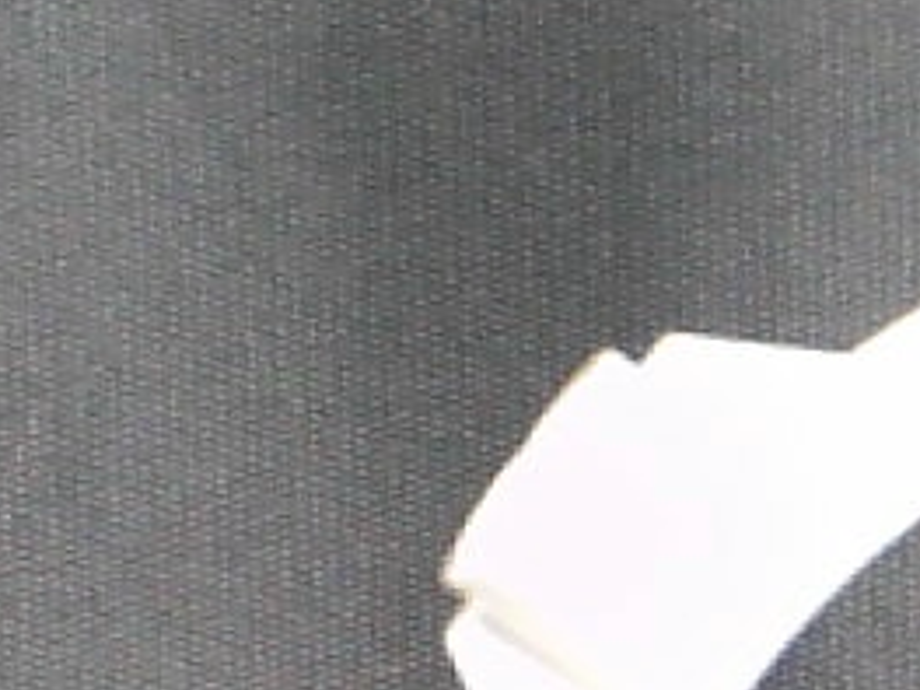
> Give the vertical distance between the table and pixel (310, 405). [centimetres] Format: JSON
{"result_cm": 0}
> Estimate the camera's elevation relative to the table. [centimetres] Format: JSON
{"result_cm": 27}
